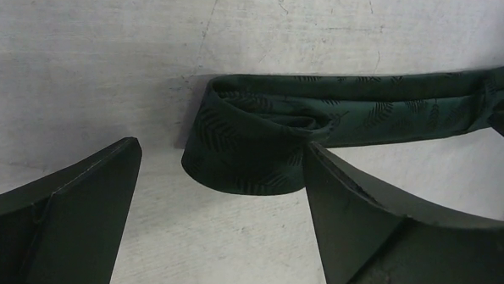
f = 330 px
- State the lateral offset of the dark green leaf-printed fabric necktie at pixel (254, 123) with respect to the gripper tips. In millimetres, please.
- Best guess: 15 mm right.
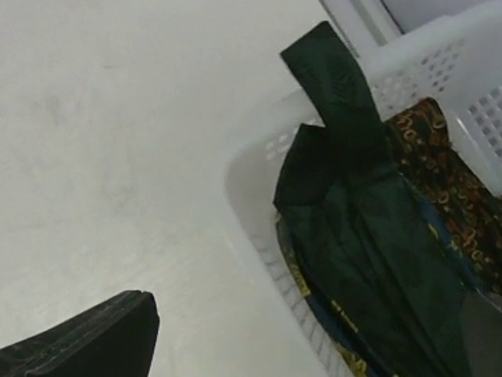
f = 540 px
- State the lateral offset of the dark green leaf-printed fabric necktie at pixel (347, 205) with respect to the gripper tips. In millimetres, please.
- Best guess: 31 mm right.
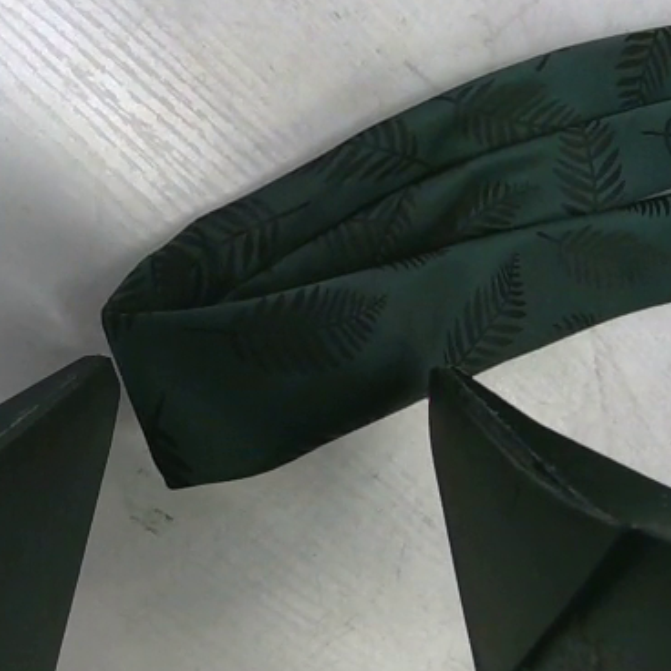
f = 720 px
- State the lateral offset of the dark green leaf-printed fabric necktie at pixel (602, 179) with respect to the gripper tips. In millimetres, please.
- Best guess: 82 mm right.
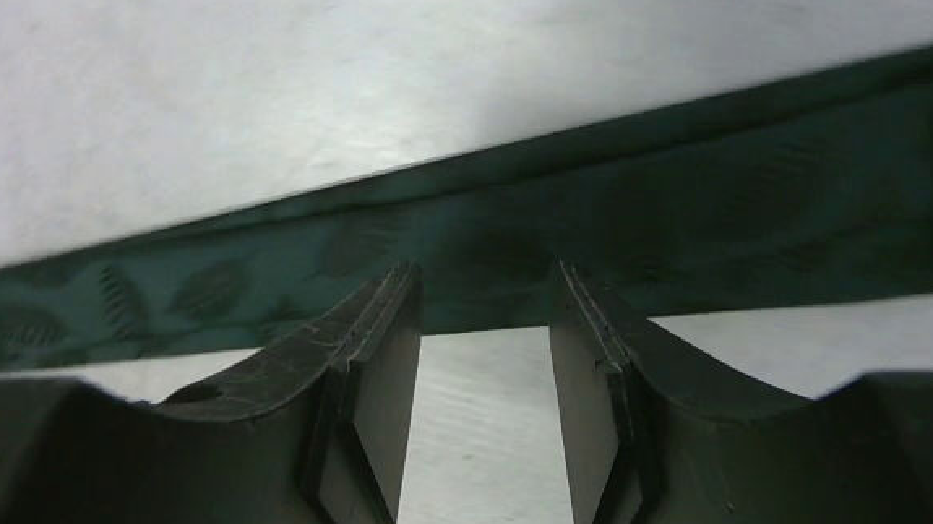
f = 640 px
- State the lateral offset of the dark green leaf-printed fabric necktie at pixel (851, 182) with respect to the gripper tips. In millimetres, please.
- Best guess: 94 mm right.
